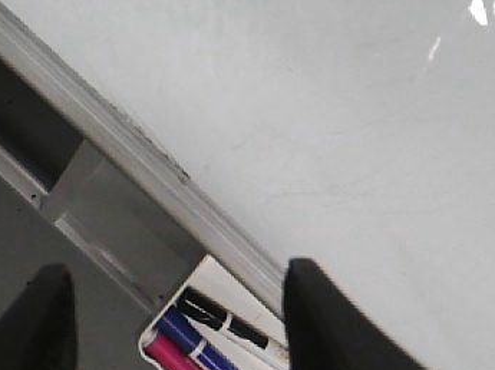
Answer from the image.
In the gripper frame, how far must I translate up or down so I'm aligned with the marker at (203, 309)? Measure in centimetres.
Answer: 20.5 down
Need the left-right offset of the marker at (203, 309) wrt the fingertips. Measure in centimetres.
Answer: 1.7 right
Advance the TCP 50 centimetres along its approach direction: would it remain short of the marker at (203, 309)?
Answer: No
